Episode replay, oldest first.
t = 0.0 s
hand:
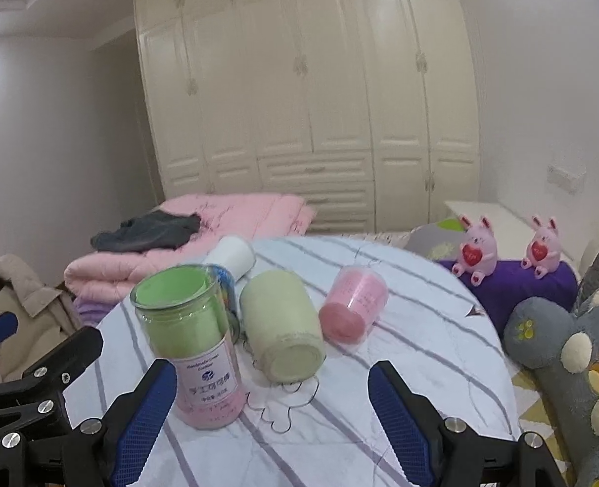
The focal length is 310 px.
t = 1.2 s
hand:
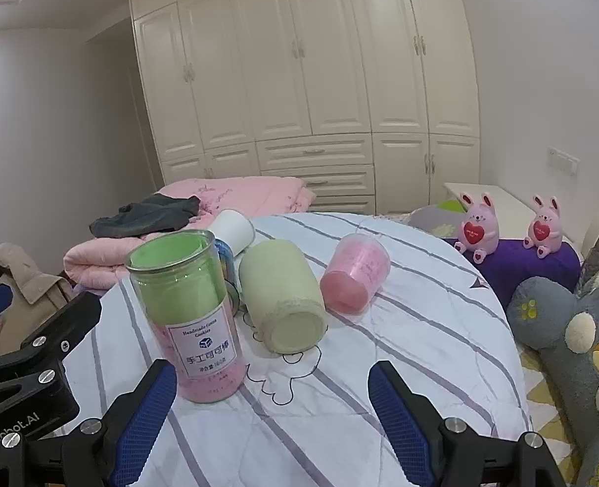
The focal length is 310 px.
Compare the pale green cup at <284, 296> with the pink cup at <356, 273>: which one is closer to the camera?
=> The pale green cup
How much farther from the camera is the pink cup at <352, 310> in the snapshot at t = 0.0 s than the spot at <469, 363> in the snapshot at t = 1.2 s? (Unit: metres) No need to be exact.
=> 0.07 m
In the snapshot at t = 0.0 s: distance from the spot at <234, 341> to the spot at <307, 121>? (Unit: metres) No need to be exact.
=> Approx. 1.85 m
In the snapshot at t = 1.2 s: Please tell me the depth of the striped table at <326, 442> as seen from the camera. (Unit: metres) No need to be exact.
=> Approx. 0.18 m
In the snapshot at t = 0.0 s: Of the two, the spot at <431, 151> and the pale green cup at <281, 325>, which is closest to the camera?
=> The pale green cup at <281, 325>
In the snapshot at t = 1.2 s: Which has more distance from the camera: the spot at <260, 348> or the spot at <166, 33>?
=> The spot at <166, 33>
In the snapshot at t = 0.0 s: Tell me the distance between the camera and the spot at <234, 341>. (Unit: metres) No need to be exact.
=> Approx. 0.32 m
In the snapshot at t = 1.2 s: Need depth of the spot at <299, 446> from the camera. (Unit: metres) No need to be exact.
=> Approx. 0.18 m
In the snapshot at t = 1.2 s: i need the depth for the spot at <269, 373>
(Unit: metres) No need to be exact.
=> Approx. 0.24 m
